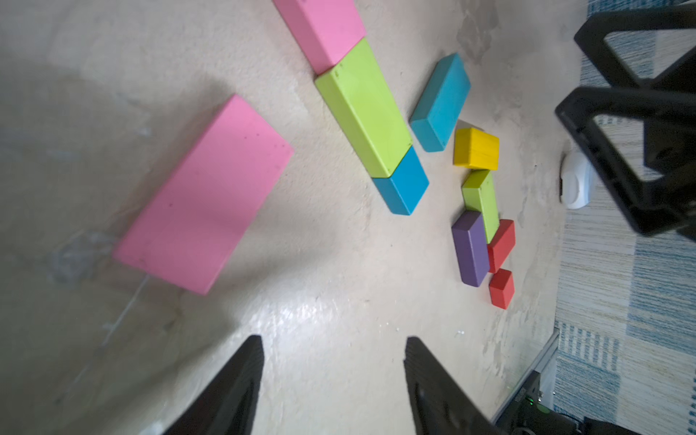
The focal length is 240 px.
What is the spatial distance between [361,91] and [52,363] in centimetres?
13.9

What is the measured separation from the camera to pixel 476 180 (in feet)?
0.70

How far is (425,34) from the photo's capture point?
0.529ft

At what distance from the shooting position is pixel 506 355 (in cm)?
33.1

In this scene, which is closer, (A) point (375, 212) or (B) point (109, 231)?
(B) point (109, 231)

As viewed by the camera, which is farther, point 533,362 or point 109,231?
point 533,362

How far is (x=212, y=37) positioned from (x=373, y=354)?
6.84 inches

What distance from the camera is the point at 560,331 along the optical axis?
0.58m

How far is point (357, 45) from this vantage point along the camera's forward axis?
0.364ft

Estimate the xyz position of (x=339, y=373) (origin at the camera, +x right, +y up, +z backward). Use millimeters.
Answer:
(1, -87, -139)

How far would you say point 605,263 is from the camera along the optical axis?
51.8 cm

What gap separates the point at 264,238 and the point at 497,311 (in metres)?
0.32

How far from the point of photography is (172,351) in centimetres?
8.7

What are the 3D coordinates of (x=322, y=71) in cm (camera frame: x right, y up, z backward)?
(-0.7, 5.9, -11.1)

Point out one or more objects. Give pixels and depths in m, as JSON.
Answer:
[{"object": "loose pink block", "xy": [203, 196], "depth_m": 0.077}]

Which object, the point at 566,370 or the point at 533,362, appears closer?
the point at 533,362

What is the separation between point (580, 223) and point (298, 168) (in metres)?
0.71

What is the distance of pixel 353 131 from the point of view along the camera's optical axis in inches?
4.76
